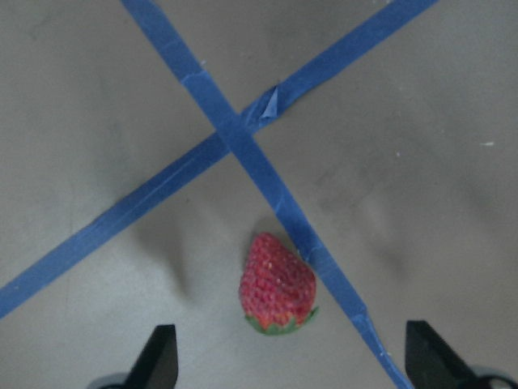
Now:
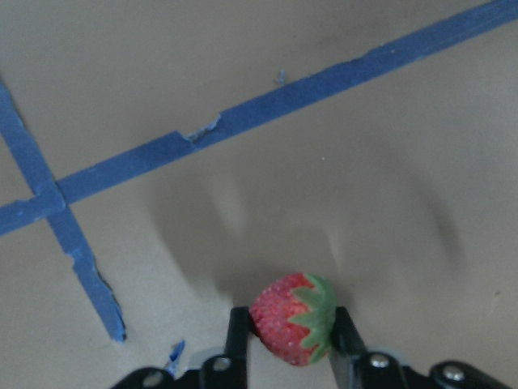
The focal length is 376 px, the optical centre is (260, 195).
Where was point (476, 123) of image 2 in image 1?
[128, 314]
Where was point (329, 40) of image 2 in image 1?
out of view
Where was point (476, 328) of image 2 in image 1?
out of view
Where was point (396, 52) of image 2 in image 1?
[26, 281]
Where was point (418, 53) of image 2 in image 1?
[47, 277]
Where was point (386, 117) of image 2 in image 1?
[41, 332]
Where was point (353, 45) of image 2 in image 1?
out of view
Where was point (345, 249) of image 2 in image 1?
out of view
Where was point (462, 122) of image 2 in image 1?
[115, 317]
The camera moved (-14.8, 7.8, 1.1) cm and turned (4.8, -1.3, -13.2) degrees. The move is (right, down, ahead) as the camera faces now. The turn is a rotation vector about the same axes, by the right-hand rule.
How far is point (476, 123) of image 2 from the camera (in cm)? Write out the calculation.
Same point in image 1: (128, 314)
Lens distortion: small
Without the rotation = (128, 314) rotated by (-4.8, 1.3, 13.2) degrees = (106, 315)
Parallax in x = 106 - 476 = -370 px
Pixels from centre = 106 - 260 = -154 px
Depth = (focal length * move right - pixels from centre * move ahead) / parallax = (376 * (-14.8) - (-154) * 1.1) / (-370) = (-5564.8 - (-169.4)) / (-370) = -5395.4 / (-370) = 14.6 cm
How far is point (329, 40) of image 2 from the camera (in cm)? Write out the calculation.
Same point in image 1: out of view, so can't triangulate
Estimated depth: about 13.6 cm
